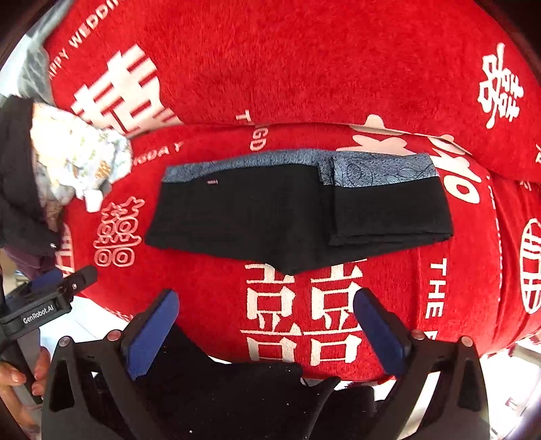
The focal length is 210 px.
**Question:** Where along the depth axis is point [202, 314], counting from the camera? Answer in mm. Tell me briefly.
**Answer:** Point [202, 314] sits 360 mm from the camera.

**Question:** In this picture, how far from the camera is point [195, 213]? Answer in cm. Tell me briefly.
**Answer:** Point [195, 213] lies at roughly 38.1 cm from the camera.

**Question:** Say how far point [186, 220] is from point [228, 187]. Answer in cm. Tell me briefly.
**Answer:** Measured point to point, point [186, 220] and point [228, 187] are 10.6 cm apart.

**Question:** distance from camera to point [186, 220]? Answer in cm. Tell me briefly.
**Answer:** The camera is separated from point [186, 220] by 38.5 cm.

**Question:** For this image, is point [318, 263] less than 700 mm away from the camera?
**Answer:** yes

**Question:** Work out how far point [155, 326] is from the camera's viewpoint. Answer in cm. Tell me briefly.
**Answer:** Point [155, 326] sits 8.4 cm from the camera.

